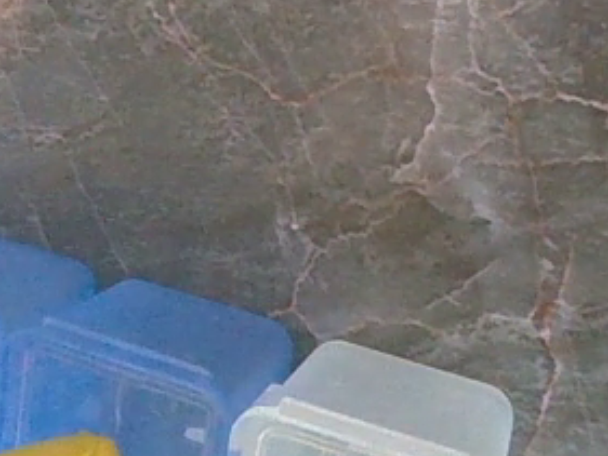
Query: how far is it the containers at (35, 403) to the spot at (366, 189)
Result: 1.8 inches
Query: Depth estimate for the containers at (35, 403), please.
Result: 4.0 inches
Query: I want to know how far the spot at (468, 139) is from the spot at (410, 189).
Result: 0.4 inches
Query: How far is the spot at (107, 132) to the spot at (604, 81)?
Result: 2.5 inches
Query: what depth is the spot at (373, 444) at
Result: 3.6 inches
